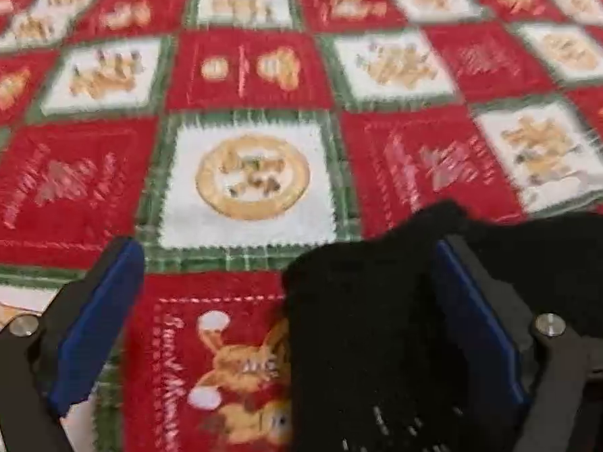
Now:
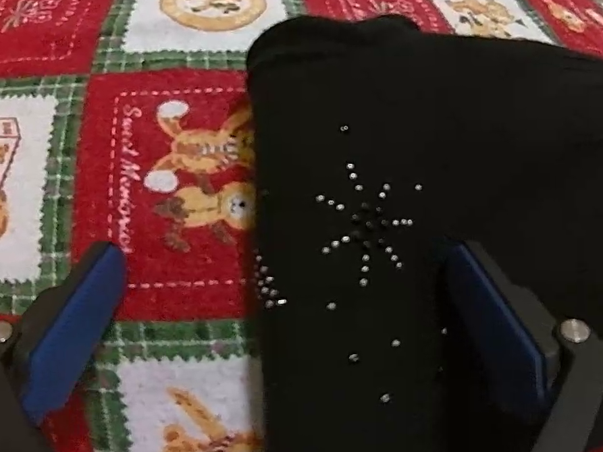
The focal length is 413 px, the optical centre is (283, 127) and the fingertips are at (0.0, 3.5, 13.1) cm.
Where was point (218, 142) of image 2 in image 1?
[259, 358]
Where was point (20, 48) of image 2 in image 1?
[57, 231]
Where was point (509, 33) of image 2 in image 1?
[567, 169]
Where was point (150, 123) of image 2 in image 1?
[192, 334]
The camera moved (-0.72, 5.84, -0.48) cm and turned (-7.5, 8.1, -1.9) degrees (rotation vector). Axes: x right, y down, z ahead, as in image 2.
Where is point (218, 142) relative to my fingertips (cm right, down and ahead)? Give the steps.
Same point in image 1: (259, 358)
Lens distortion: too large to triangulate
Depth by eye ≈ 14.0 cm
Right of the camera = (x - centre x) × depth / focal length = (218 - 283) × 14.0 / 413 = -2.2 cm
Down from the camera = (y - centre y) × depth / focal length = (142 - 127) × 14.0 / 413 = 0.5 cm
Offset = (right, down, depth) - fingertips = (-2.2, 0.5, 14.0) - (0.0, 3.5, 13.1) = (-2.2, -3.0, 0.9) cm
Would closing now pinch that exact spot? no
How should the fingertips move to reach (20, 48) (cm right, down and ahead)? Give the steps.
Same point in image 1: (57, 231)
Lens distortion: too large to triangulate
Depth by eye ≈ 15.8 cm
Right of the camera ≈ -12.0 cm
Down from the camera ≈ -3.6 cm
Offset = (right, down, depth) - fingertips = (-12.0, -3.6, 15.8) - (0.0, 3.5, 13.1) = (-12.0, -7.1, 2.7) cm
Would closing now pinch that exact spot? no
